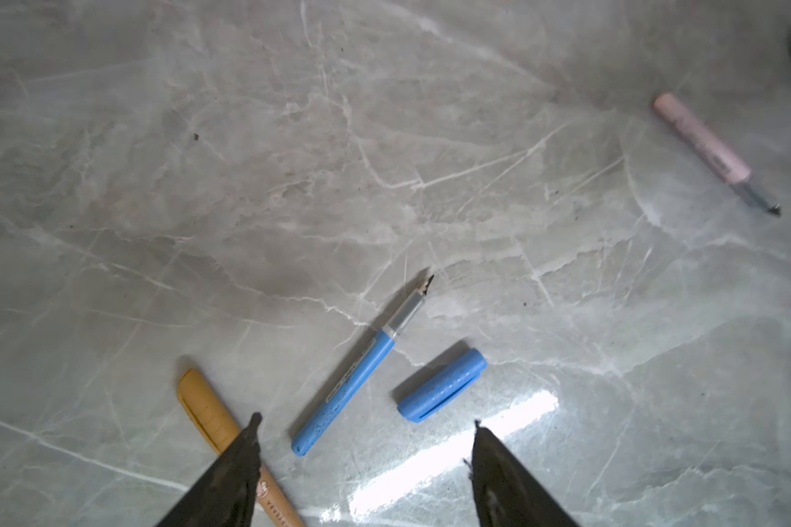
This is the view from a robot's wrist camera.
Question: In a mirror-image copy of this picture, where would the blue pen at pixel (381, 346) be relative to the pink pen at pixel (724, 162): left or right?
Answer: right

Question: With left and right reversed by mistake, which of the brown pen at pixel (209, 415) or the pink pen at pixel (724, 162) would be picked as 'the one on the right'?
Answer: the brown pen

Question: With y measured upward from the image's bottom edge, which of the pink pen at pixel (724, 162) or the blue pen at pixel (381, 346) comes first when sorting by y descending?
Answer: the pink pen

